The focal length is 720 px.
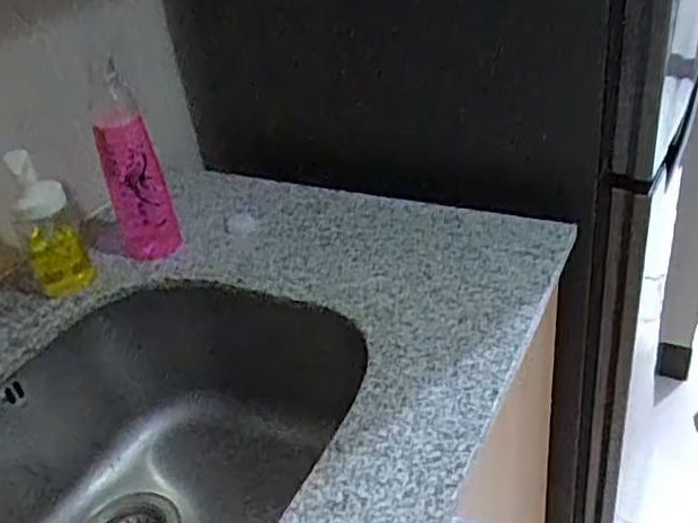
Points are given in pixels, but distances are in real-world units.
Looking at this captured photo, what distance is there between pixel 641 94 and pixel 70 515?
2.521 feet

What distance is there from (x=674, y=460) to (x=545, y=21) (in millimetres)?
1690

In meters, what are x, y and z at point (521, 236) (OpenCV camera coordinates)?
(0.193, -0.028, 0.796)

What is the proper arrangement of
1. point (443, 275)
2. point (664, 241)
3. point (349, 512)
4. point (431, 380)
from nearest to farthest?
point (349, 512) → point (431, 380) → point (443, 275) → point (664, 241)

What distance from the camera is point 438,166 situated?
72.9 centimetres

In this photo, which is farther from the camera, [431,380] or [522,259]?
[522,259]

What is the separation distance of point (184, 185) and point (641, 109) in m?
0.582

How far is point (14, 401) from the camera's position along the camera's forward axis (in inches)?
29.12

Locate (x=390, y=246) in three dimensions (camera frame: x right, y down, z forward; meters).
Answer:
(0.047, -0.017, 0.808)

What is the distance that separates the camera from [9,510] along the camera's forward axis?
75.6 centimetres

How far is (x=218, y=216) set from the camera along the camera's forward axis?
2.941ft

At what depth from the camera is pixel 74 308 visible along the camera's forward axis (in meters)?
0.783

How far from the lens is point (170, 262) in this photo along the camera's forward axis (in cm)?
82.1

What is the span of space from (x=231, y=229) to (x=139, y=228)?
11.0cm

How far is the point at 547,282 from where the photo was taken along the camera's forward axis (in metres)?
0.719

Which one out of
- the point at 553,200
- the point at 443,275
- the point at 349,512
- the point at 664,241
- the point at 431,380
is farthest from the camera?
the point at 664,241

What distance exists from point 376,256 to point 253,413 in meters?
0.233

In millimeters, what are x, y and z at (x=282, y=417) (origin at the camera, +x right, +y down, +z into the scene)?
(-76, 178, 816)

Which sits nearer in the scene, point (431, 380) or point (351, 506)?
point (351, 506)

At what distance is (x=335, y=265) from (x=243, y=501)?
11.37 inches

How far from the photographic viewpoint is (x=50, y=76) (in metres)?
0.796

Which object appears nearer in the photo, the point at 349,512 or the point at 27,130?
the point at 349,512

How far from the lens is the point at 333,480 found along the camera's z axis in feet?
1.761
